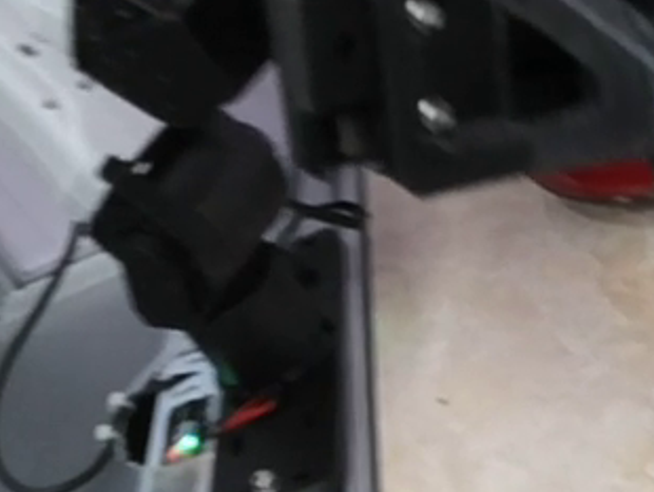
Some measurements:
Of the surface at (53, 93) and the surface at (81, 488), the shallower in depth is the surface at (53, 93).
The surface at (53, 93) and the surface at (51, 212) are 332 mm apart.
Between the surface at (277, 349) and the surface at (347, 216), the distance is 105 mm.
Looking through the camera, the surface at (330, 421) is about 502 mm away.
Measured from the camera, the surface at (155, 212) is 456 mm away.
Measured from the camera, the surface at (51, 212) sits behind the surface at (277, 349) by 243 mm.
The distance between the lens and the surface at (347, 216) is 599 mm.
